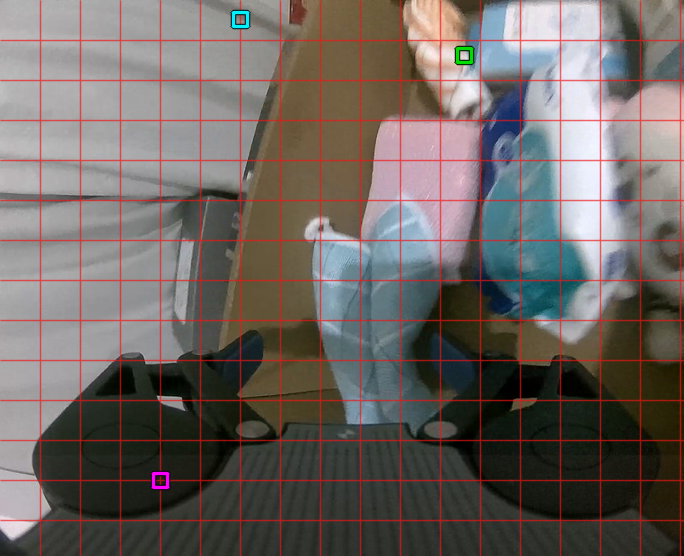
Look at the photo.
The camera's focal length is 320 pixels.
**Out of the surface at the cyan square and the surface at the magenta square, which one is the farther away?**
the surface at the cyan square

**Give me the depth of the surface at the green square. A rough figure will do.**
198 mm

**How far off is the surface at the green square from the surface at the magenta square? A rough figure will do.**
293 mm

